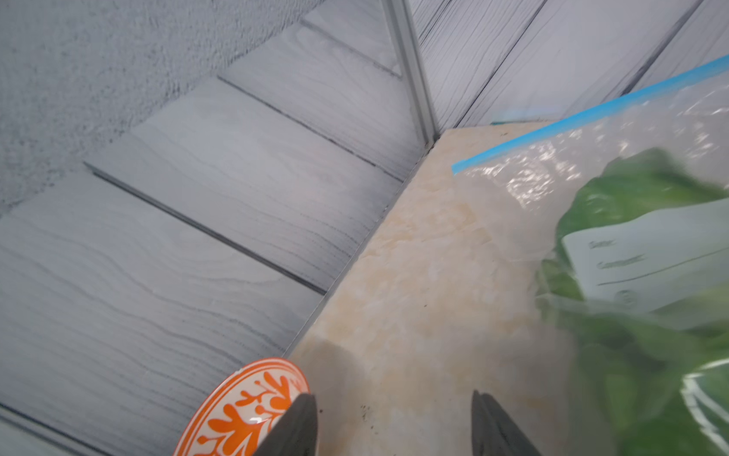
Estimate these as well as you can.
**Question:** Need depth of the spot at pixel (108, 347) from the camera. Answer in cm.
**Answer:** The camera is 23.6 centimeters from the spot at pixel (108, 347).

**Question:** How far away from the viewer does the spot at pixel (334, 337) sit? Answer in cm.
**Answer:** 28.2 centimeters.

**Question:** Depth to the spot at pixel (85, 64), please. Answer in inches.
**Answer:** Looks like 8.8 inches.

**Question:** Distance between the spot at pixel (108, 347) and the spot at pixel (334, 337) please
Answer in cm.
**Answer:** It's about 17.7 centimeters.

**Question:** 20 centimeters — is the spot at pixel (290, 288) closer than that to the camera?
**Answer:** no

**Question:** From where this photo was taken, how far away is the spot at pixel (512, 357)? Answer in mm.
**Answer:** Around 204 millimeters.

